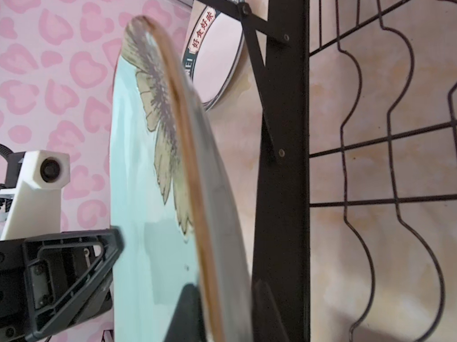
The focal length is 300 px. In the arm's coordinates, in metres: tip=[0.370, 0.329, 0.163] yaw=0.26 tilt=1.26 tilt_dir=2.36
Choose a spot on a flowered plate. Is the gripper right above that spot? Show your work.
Flowered plate: at (175, 216)
Where the gripper would land: (444, 302)
Error right in the image ~ -0.048 m
Error up in the image ~ 0.037 m
Image right, in the arm's axes = (cos(yaw), sin(yaw)) = (cos(0.26), sin(0.26)) = (0.966, 0.257)
Image up, in the arm's axes = (-sin(yaw), cos(yaw)) = (-0.257, 0.966)
Move = error right * image right + error up * image up = -0.048 * (0.966, 0.257) + 0.037 * (-0.257, 0.966) = (-0.056, 0.023) m
New position = tip + move = (0.370, 0.329) + (-0.056, 0.023) = (0.314, 0.352) m
Length of the move = sqrt((-0.056)**2 + 0.023**2) = 0.061 m
Lined up (within 0.02 m)? 0.061 >= 0.02, so no
